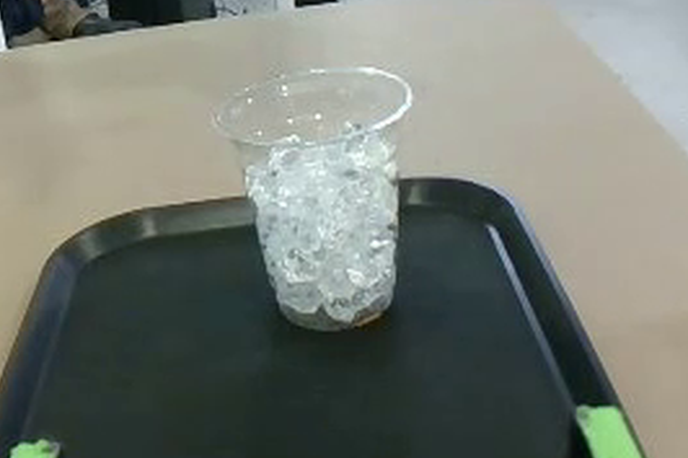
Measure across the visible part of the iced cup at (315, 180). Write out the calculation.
Actual span ≈ 11.9 cm
Edges: (315, 68), (315, 329)
Span in the image = 329 − 68 = 261 px
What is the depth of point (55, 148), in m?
0.70
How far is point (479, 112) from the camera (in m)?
0.63
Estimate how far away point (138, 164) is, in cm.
64.8
